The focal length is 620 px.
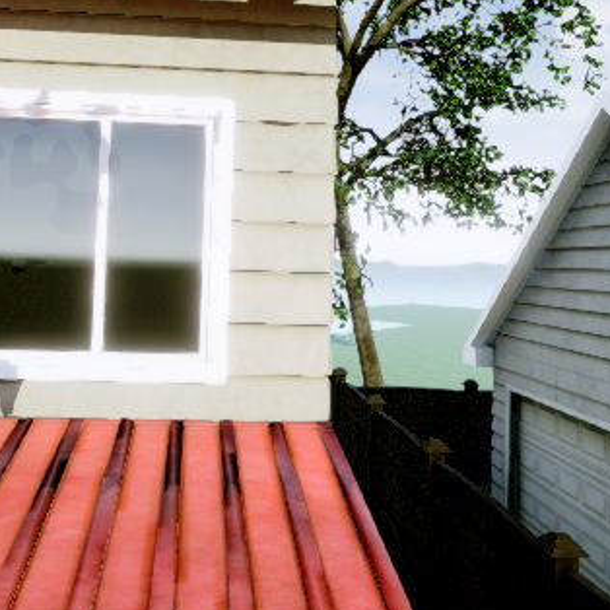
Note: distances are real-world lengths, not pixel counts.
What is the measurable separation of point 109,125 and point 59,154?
290mm

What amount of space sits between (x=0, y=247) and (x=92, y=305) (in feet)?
1.74

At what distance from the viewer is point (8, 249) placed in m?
2.89

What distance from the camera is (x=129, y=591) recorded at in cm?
196

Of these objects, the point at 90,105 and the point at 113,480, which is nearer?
the point at 113,480

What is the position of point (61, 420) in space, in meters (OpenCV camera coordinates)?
(-1.16, 0.54, 2.89)

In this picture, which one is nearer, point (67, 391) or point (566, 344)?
point (67, 391)

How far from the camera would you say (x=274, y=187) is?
3.04 metres

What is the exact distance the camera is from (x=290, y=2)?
9.78ft

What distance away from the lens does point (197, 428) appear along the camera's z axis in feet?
9.78

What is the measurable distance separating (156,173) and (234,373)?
3.47 feet

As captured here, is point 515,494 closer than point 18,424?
No

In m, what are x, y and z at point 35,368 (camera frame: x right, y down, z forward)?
(-1.30, 0.30, 2.89)

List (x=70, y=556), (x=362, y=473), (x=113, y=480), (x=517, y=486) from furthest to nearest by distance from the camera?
(x=362, y=473) → (x=517, y=486) → (x=113, y=480) → (x=70, y=556)

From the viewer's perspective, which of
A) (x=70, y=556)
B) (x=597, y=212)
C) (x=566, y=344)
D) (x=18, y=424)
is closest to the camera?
(x=70, y=556)

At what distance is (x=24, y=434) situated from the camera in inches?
108

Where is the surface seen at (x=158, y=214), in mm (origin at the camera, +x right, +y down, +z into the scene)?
(-739, -453, 2999)

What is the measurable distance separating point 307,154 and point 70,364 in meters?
1.55

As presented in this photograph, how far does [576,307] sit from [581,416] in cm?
128

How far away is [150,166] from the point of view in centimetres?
298

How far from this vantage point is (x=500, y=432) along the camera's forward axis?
1001cm

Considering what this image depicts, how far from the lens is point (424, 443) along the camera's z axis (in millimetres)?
8549

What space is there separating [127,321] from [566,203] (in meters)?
6.64
